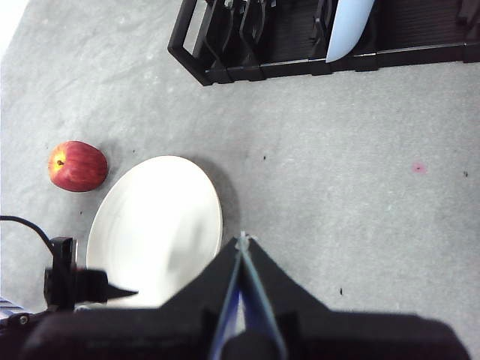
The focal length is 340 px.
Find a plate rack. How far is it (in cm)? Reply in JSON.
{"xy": [226, 52], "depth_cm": 43.8}
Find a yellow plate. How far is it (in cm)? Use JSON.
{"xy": [154, 226], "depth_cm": 43.3}
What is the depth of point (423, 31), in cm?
34.8
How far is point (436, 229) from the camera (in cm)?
29.0
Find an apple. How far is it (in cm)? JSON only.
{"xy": [77, 166], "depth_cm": 46.2}
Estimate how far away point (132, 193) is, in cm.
45.8
